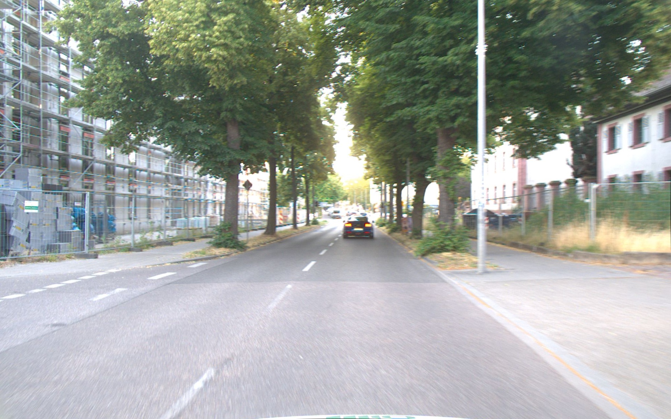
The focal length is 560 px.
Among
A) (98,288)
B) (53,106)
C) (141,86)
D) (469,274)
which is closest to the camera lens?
(98,288)

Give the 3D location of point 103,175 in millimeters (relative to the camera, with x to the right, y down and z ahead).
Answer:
(-17100, -2090, 40696)

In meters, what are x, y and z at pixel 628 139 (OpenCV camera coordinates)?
(16.29, -3.59, 31.94)

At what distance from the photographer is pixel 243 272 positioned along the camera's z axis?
14.6 m

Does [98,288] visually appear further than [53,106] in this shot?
No

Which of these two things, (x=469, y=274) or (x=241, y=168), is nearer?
(x=469, y=274)

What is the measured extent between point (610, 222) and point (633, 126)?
713 inches

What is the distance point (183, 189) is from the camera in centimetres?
5521

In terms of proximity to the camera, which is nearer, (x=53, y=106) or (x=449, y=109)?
(x=449, y=109)

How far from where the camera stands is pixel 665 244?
1437 centimetres

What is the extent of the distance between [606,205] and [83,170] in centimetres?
3187

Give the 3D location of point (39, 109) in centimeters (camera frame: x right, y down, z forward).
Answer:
(-1639, -502, 3067)

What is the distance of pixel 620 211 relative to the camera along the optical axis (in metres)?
17.4

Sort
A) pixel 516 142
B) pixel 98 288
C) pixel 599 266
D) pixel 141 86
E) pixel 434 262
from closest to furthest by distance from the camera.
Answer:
1. pixel 98 288
2. pixel 599 266
3. pixel 434 262
4. pixel 141 86
5. pixel 516 142

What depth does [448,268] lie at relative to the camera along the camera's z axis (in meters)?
14.7

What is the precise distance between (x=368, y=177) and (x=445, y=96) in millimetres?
61265

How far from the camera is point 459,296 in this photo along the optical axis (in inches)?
396

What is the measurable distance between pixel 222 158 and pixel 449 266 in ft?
38.2

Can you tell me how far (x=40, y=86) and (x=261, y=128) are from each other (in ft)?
52.5

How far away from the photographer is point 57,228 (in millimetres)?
22951

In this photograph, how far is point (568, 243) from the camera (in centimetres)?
1767

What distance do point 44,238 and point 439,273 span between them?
16.3 meters

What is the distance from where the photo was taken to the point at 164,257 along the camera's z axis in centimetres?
1866
